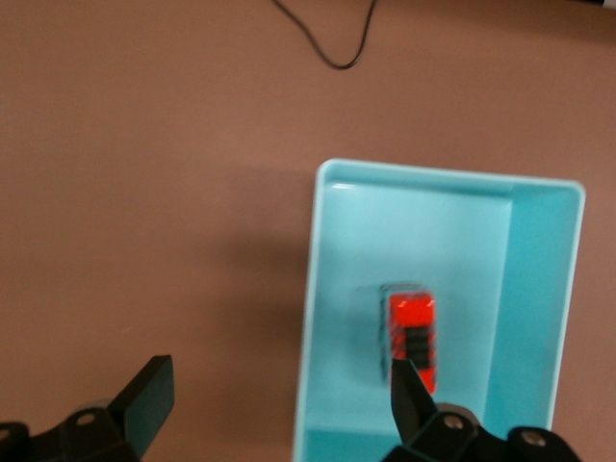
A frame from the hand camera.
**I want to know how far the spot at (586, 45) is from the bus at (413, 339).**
384 mm

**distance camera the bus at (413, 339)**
379 mm

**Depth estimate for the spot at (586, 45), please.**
418 mm

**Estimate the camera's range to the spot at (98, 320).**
438 mm

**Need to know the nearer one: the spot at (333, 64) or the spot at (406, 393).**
The spot at (406, 393)

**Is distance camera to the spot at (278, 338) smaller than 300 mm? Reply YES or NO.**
NO

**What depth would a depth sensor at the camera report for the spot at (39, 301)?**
435 mm

